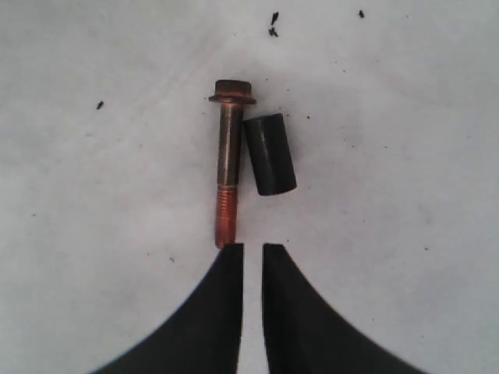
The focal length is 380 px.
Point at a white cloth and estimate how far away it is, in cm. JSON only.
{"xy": [405, 234], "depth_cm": 18.7}
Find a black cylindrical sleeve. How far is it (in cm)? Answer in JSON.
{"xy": [270, 154], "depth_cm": 15.9}
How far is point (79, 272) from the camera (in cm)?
16.8
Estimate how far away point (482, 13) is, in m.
0.185
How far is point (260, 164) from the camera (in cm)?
16.1
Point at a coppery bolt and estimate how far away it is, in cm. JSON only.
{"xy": [228, 175], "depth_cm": 16.4}
